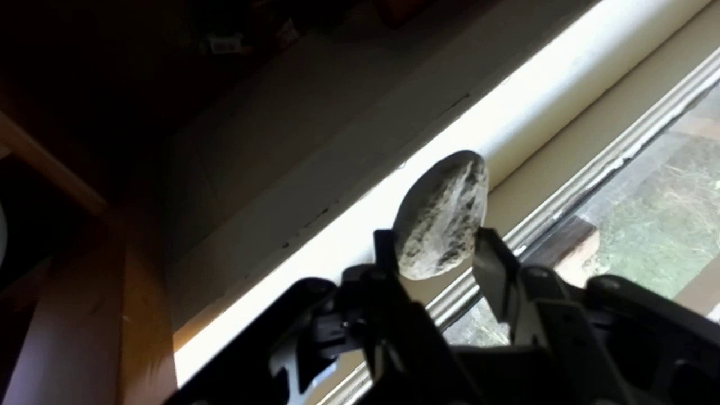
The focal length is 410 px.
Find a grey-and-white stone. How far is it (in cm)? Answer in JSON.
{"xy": [441, 212], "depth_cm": 14.9}
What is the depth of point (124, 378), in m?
0.195
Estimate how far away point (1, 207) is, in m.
0.340
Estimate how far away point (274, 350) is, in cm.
9.3
